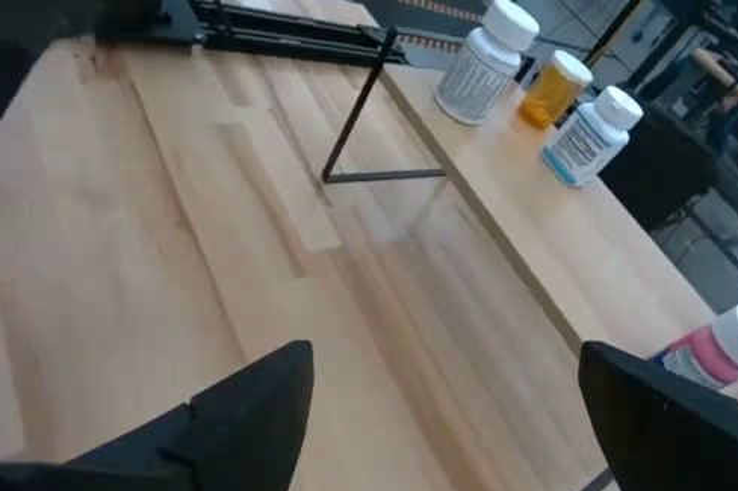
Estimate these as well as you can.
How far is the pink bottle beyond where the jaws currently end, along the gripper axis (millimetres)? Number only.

159

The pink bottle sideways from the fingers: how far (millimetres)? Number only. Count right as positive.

184

